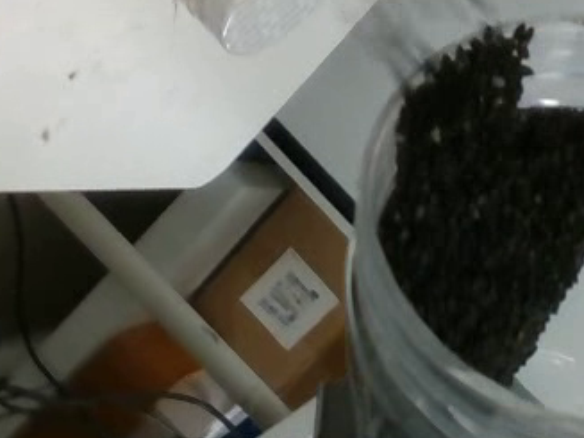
depth from camera for the surface at [81, 388]
Report lengths in feet. A rough figure will do. Return JSON. -> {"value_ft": 4}
depth from camera for the surface at [229, 333]
Report lengths in feet. A rough figure will do. Return JSON. -> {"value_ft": 5}
depth from camera for the surface at [191, 231]
Report lengths in feet. A rough figure will do. Return JSON. -> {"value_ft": 4}
depth from camera for the surface at [370, 127]
Report lengths in feet. A rough figure will do. Return JSON. -> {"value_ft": 3}
